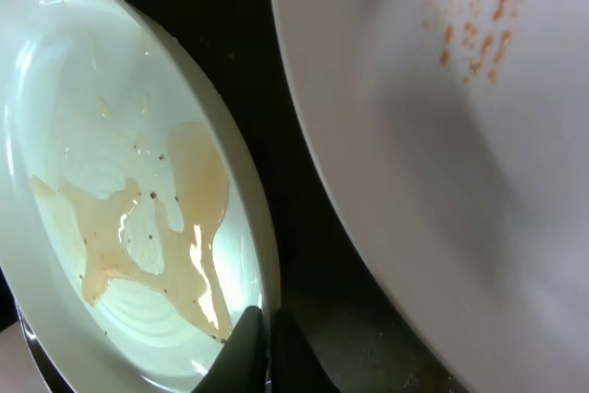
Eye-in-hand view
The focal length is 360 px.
end-effector offset to the top plate at x=465, y=153 = Right: 4.1 cm; up: 4.8 cm; back: 0.1 cm.
